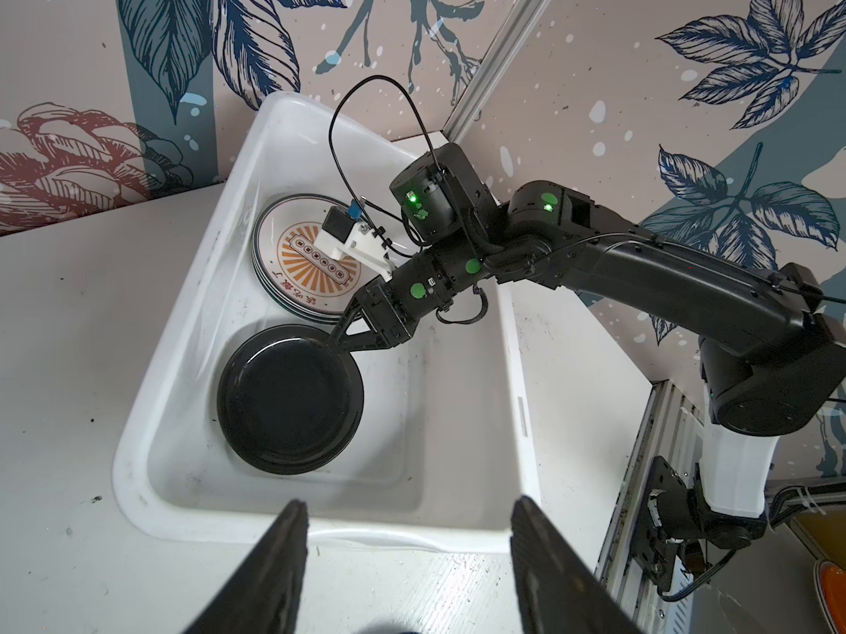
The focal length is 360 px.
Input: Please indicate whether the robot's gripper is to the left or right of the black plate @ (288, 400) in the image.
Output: Right
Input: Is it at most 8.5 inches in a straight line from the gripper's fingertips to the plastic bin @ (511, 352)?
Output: No
